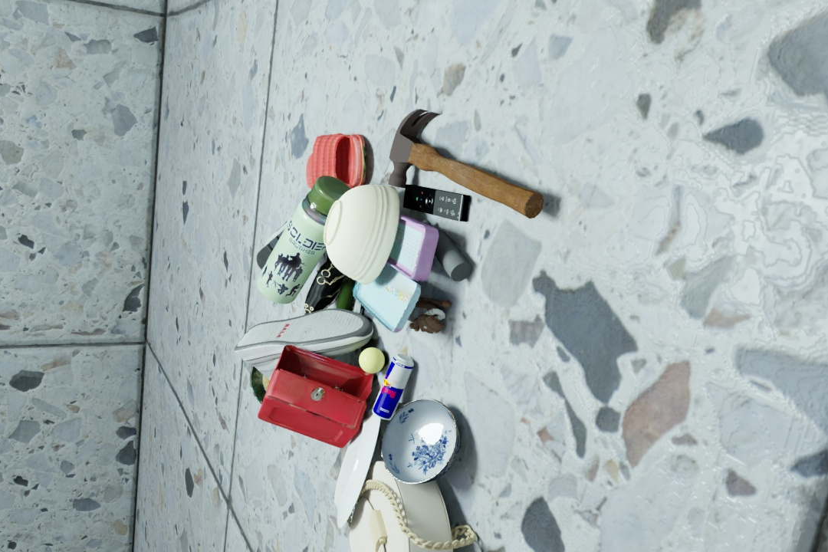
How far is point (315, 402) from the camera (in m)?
1.062
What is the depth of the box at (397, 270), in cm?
99.3
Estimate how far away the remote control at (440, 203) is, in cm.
96.3
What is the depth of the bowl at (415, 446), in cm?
92.2
